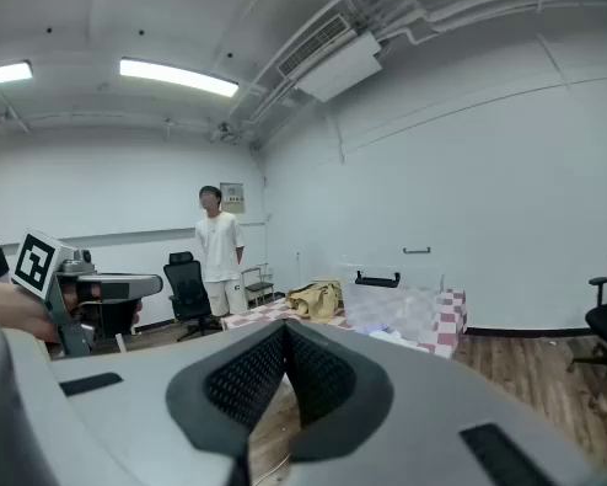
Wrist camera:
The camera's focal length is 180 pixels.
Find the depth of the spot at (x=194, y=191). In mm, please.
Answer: 2598 mm.
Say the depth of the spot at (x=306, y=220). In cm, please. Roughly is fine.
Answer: 279 cm.
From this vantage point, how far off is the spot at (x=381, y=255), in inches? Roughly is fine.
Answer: 50 in.
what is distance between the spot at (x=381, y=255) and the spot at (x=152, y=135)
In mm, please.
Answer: 3427 mm.
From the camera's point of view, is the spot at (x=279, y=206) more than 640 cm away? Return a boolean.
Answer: False
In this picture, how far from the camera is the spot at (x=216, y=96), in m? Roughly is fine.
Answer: 2.01 m.
